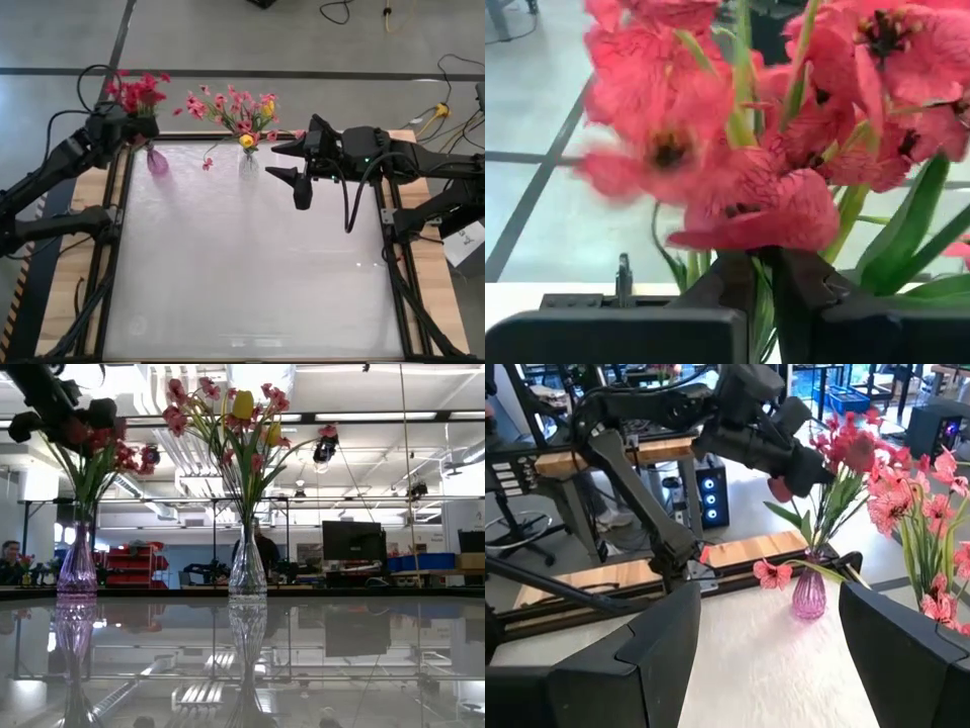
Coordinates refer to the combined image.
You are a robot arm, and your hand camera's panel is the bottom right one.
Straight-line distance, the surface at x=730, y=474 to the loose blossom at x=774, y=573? About 314.3 cm.
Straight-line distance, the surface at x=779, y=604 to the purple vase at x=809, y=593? About 7.3 cm.
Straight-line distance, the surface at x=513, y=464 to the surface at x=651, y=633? About 186.8 cm.
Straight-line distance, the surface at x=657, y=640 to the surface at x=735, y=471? About 345.1 cm.
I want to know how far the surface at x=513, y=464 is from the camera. About 160.1 cm.
